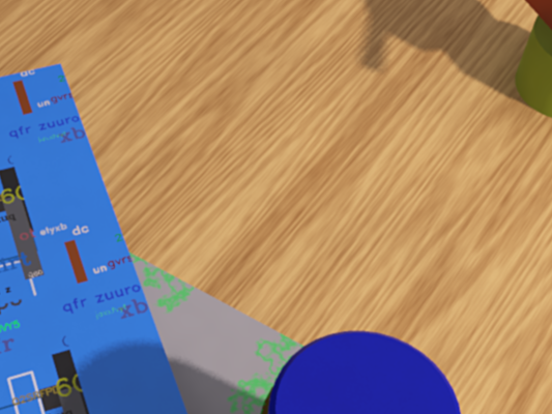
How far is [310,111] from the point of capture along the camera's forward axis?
1.821 ft

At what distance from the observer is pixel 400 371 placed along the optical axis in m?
0.353

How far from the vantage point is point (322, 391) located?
34.6 cm

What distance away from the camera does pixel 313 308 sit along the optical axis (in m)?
0.482

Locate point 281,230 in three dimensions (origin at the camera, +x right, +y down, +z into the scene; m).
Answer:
(0.002, 0.011, 0.507)

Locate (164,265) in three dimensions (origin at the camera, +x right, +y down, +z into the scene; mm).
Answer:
(-53, 28, 490)

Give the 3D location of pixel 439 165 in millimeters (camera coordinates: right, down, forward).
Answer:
(84, -21, 539)

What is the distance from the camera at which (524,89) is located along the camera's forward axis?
0.566 meters

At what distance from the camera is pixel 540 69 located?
1.799 feet

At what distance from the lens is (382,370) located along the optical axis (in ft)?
1.157

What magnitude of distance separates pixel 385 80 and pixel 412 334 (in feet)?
0.522

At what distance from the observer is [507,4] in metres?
0.615

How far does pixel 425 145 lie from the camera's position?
0.546 m
